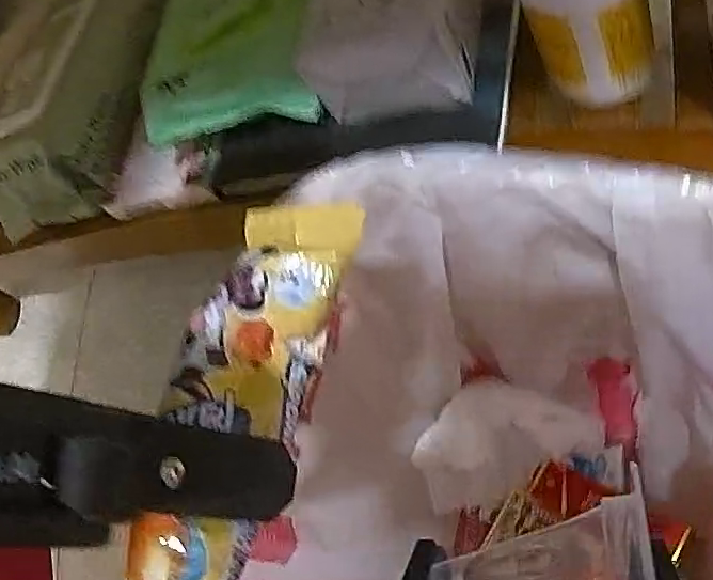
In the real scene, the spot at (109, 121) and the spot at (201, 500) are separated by 12 in, point to point.
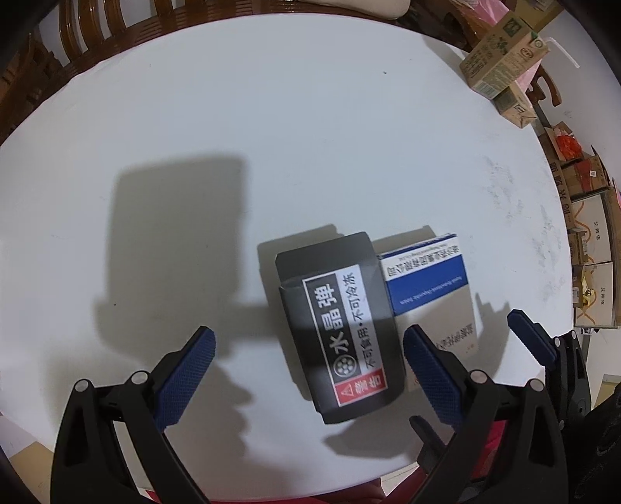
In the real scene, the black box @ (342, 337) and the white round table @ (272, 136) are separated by 5 in, point to point.
